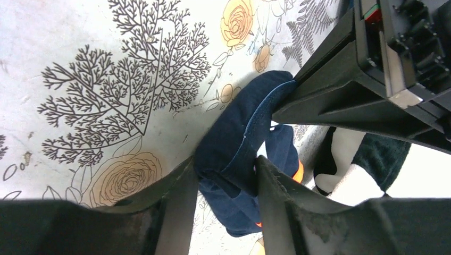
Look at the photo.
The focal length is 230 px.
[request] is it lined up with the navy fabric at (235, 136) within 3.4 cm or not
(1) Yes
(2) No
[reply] (1) Yes
